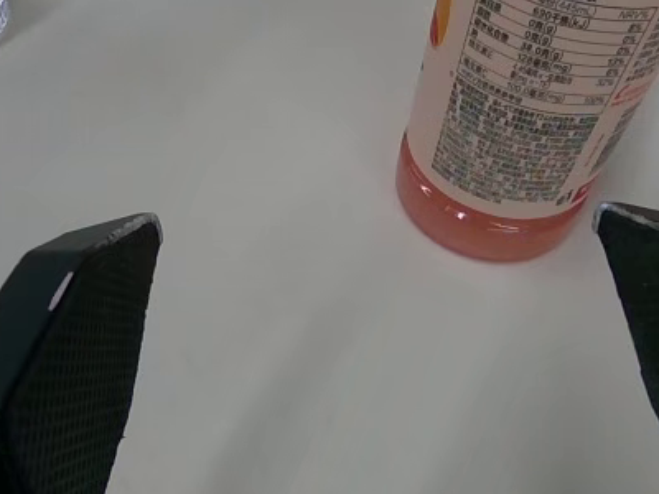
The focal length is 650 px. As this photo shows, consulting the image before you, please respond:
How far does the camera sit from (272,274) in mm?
200

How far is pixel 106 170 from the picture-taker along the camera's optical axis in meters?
0.22

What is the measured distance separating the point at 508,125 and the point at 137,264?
0.11 m

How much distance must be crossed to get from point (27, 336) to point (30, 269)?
0.037 feet

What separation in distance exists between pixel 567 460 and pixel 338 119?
0.14 m

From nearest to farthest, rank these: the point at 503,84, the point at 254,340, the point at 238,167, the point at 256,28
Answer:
the point at 503,84 < the point at 254,340 < the point at 238,167 < the point at 256,28

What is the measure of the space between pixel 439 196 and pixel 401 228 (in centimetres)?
2.3

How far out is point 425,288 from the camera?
7.90 inches

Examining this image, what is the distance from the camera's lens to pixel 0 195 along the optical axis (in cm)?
21.0

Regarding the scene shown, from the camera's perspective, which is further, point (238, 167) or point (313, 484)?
point (238, 167)

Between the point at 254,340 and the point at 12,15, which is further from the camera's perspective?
the point at 12,15

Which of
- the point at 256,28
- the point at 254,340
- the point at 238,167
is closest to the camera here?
the point at 254,340

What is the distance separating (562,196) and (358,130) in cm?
8.5

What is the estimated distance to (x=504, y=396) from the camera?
0.18 m

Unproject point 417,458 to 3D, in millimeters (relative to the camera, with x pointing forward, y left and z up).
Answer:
(170, -22, -54)

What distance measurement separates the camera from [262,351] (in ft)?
0.61

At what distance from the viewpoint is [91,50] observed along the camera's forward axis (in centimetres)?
25.5

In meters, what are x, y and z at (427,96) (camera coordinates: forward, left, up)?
(0.179, -0.028, 0.042)

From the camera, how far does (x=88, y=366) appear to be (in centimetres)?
7.5

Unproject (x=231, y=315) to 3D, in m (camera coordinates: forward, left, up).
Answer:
(0.190, 0.028, -0.019)

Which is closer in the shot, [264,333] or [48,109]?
[264,333]

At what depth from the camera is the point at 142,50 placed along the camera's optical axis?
0.26m

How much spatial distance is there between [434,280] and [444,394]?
37mm
